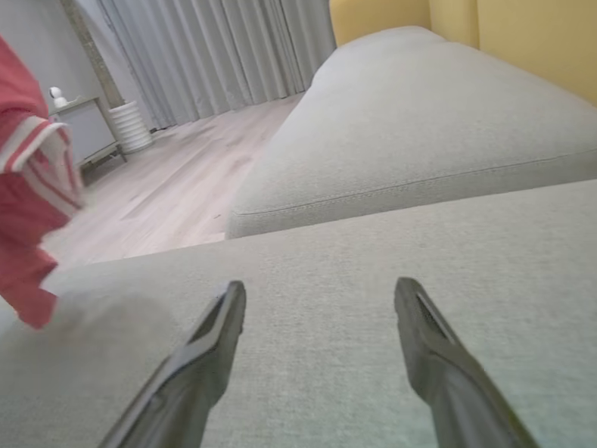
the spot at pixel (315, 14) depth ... 326.2 cm
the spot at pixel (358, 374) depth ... 16.7 cm
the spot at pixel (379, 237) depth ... 28.3 cm
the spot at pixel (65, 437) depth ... 18.4 cm
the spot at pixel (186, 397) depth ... 7.1 cm
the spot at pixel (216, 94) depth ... 371.7 cm
